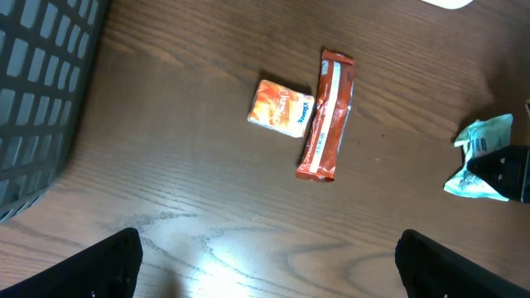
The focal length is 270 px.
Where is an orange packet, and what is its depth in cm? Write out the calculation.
Location: (317, 166)
Endpoints: (314, 179), (342, 55)
Size in pixels = √((342 - 314)² + (179 - 55)²) = 127 px
True size ≈ 17.1 cm
Depth = focal length · true size / size in pixels = 270 · 17.1 / 127 = 36.4 cm
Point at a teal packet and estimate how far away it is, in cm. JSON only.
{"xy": [484, 136], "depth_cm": 38.5}
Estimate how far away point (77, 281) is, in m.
0.067
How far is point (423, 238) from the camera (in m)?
0.083
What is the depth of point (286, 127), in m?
0.338
